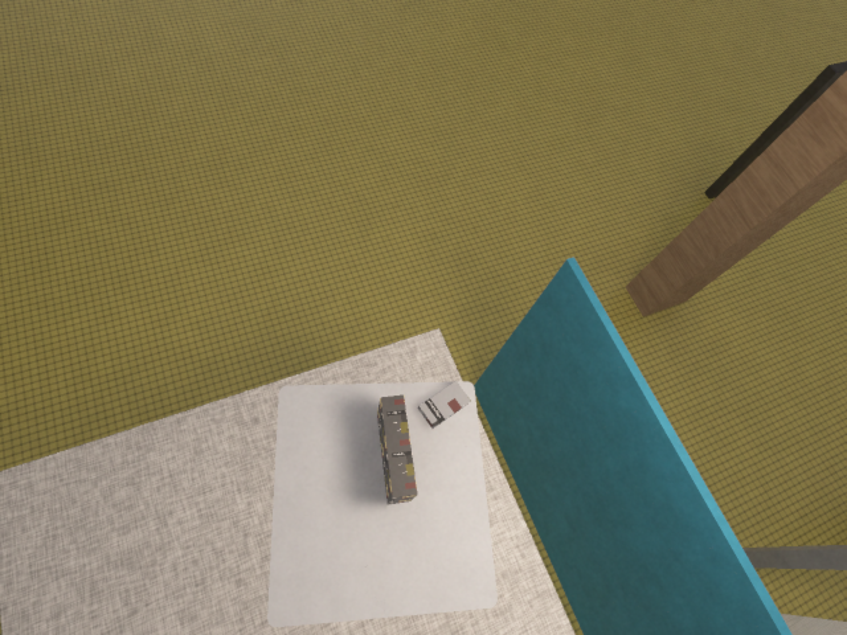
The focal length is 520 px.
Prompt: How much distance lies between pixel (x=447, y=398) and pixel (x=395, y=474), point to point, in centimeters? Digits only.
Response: 24.0

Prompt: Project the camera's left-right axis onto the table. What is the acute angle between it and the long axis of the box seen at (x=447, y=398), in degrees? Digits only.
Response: 36

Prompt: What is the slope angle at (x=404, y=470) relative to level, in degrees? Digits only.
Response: 0

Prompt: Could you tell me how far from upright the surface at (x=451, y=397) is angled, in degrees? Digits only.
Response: 90

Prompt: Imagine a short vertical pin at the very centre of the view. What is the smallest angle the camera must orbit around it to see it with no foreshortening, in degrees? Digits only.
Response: 64

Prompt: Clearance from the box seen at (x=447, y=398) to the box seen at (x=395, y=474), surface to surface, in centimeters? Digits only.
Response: 4.3

